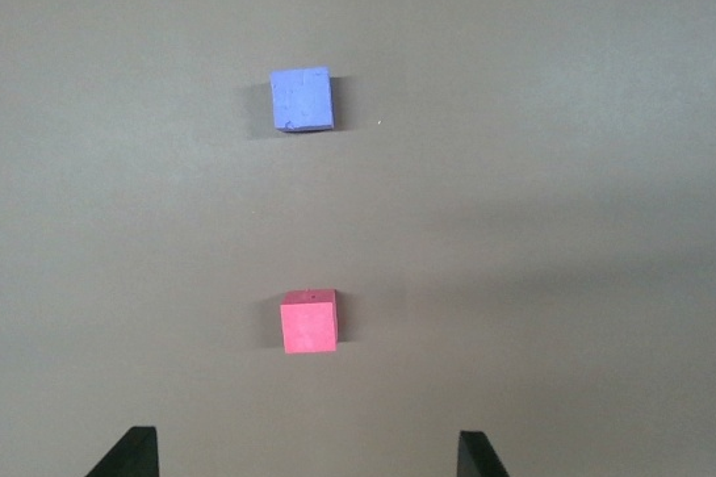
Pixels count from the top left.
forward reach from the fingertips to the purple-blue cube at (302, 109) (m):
0.392
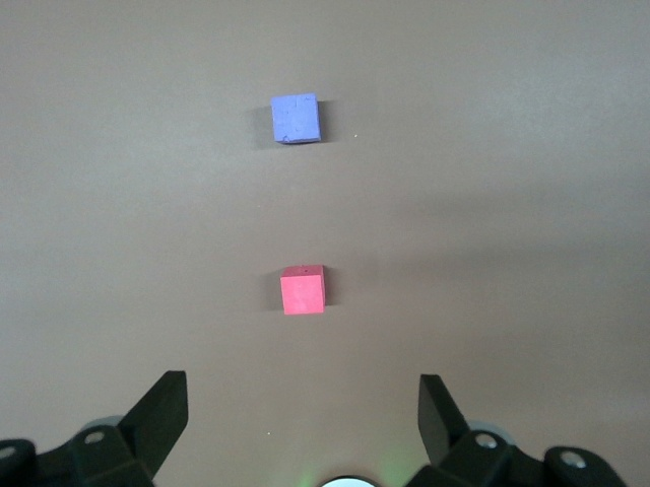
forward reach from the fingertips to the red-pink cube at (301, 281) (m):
0.415
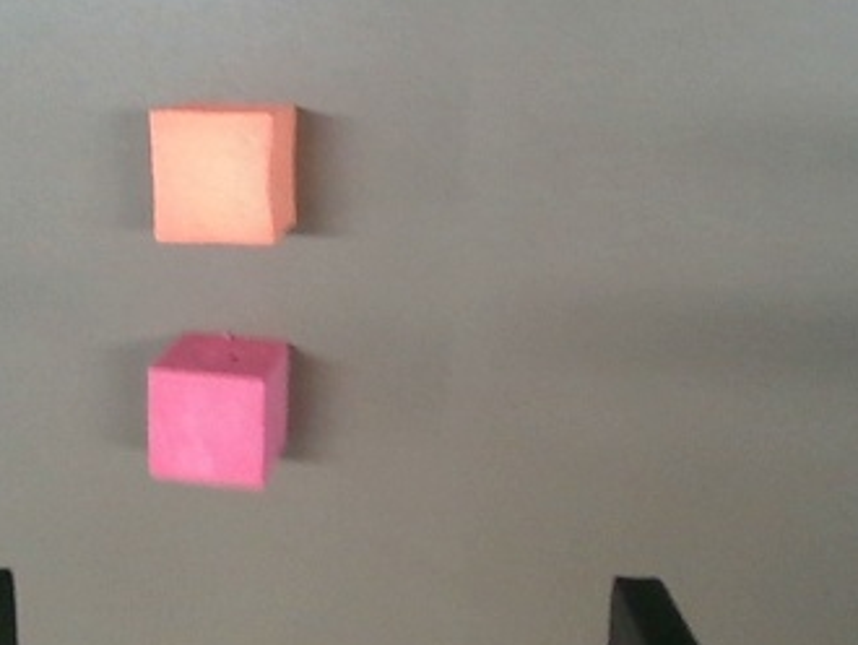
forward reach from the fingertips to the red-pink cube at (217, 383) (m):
0.335
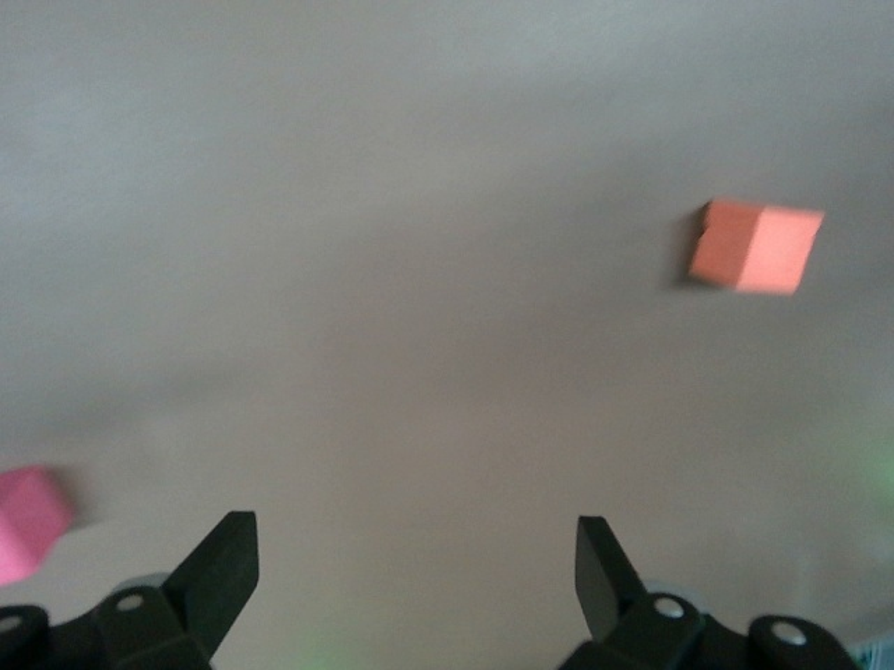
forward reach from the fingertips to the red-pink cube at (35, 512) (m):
0.245
